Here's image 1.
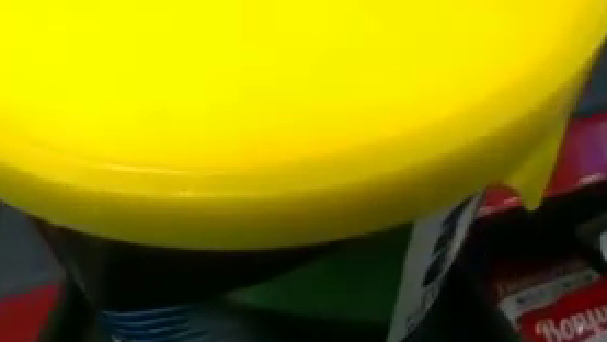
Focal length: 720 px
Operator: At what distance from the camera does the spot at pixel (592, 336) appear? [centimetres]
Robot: 76.3
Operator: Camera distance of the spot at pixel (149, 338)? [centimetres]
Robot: 6.9
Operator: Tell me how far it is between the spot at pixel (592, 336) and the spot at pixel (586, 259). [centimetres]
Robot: 11.6
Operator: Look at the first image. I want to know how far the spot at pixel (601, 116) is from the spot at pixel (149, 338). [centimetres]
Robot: 42.9
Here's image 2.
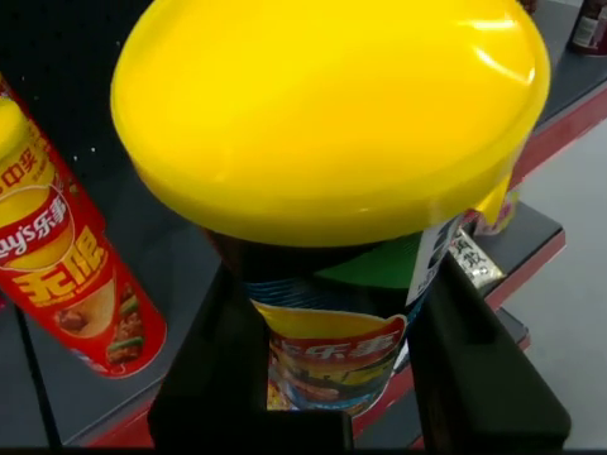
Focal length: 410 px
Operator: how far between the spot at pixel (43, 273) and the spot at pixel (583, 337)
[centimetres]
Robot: 145.3
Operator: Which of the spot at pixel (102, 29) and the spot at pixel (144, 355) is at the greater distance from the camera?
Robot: spot at pixel (102, 29)
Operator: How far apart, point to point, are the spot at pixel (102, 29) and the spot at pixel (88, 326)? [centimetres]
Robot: 32.5
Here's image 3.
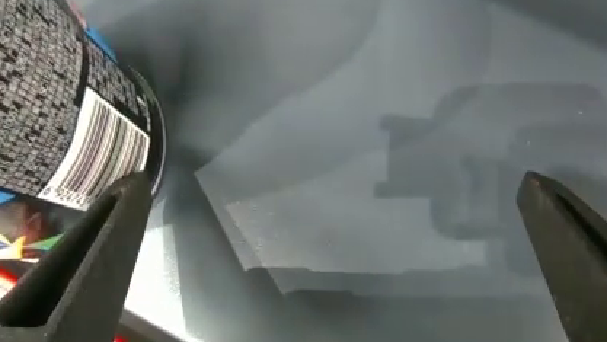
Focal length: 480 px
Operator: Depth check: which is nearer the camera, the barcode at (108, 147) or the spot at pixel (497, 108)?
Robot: barcode at (108, 147)
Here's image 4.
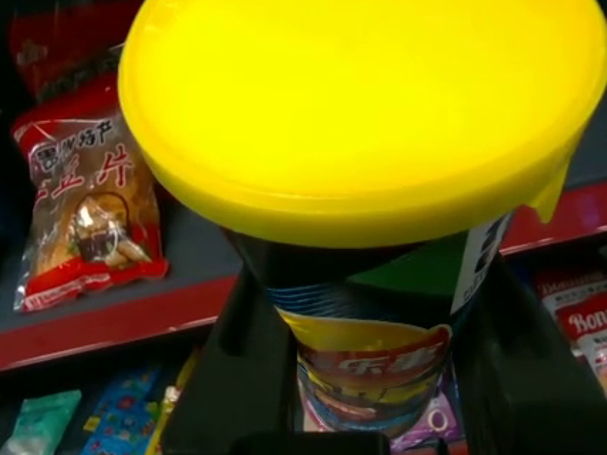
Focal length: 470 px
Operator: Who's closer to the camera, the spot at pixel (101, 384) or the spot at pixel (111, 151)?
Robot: spot at pixel (111, 151)
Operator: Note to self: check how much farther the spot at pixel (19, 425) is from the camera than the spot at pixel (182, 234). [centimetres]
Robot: 42.5
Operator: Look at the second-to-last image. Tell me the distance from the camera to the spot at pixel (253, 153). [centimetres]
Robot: 15.0
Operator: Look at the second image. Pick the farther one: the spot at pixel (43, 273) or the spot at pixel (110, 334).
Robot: spot at pixel (110, 334)
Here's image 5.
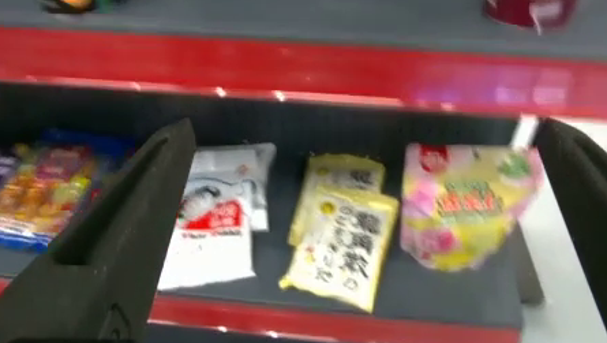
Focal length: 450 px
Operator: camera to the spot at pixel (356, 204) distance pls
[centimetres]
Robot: 72.3
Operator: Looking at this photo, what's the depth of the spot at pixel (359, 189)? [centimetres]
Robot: 74.4
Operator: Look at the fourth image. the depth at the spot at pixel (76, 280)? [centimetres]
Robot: 50.1
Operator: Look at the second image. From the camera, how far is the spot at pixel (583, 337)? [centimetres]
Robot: 123.5
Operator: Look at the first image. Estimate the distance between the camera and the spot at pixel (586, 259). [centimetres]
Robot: 85.3
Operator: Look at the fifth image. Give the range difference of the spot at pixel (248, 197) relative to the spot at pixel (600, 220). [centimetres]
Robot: 62.4
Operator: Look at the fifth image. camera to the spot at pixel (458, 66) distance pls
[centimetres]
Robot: 30.3
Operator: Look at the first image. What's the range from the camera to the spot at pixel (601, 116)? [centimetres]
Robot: 45.1
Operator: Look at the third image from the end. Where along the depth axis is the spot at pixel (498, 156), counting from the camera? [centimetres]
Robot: 14.8
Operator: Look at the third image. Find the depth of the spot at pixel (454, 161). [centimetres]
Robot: 14.8
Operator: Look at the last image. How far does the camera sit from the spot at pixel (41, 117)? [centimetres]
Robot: 86.8
